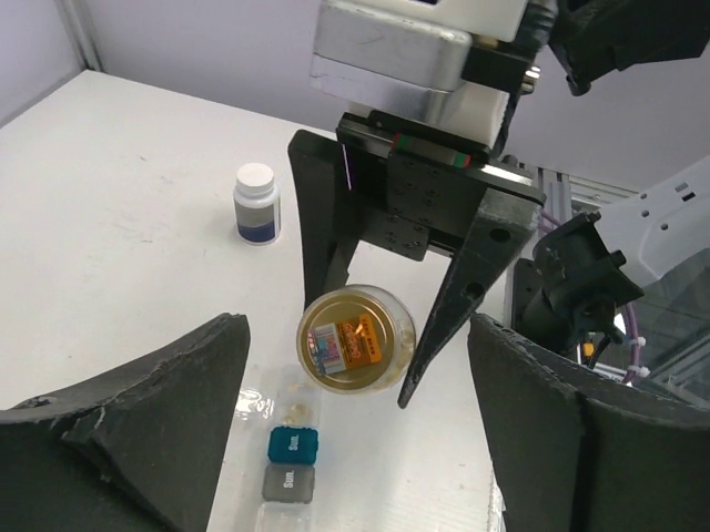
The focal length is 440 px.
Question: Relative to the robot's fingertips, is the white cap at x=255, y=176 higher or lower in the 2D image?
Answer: higher

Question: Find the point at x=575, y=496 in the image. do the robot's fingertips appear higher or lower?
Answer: higher

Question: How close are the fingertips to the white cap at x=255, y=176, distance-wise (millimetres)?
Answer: 343

